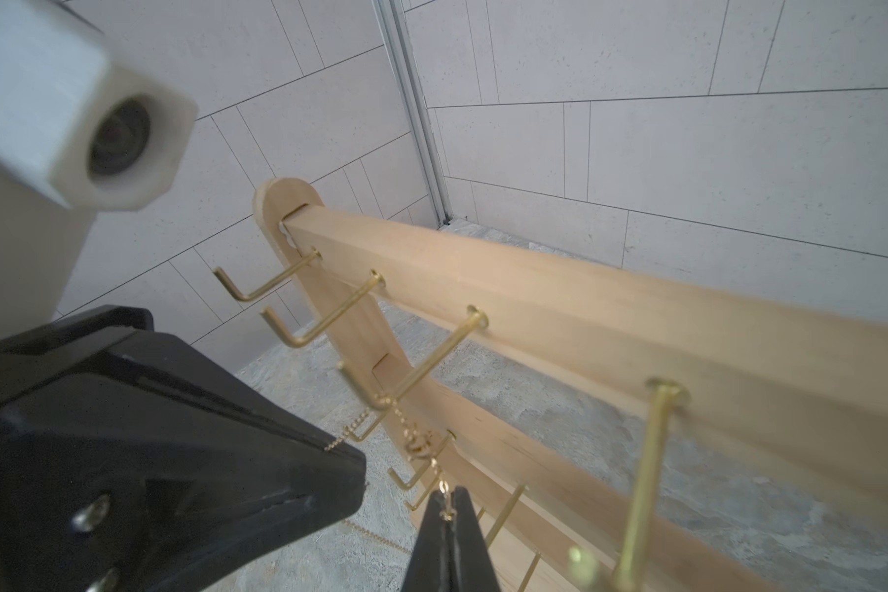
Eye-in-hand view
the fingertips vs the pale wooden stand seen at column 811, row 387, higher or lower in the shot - lower
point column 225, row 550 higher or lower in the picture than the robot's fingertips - lower
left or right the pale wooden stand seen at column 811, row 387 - right
